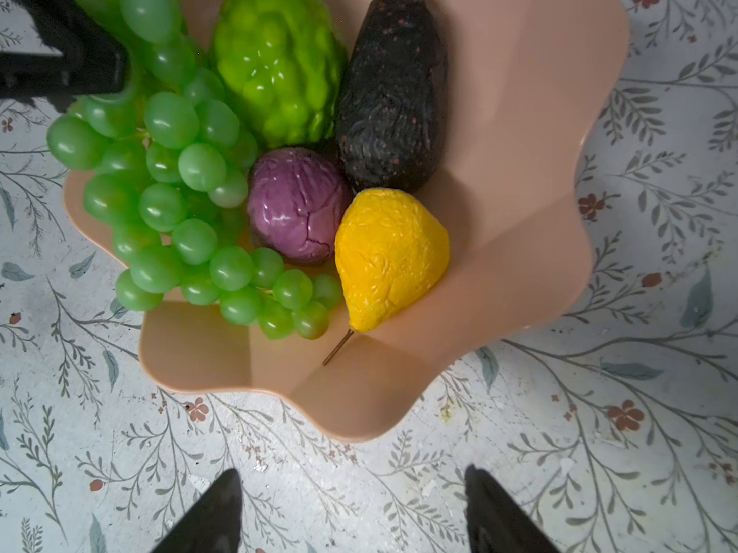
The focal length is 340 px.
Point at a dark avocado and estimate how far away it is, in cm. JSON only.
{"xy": [392, 108], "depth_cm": 14.9}
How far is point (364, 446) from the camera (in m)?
0.20
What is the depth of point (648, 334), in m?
0.18
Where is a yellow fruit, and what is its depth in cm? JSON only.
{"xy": [392, 240], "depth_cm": 14.1}
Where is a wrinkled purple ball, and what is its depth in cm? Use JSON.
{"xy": [298, 185], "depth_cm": 15.5}
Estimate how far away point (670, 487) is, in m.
0.17
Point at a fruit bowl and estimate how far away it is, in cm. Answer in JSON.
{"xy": [537, 57], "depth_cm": 15.3}
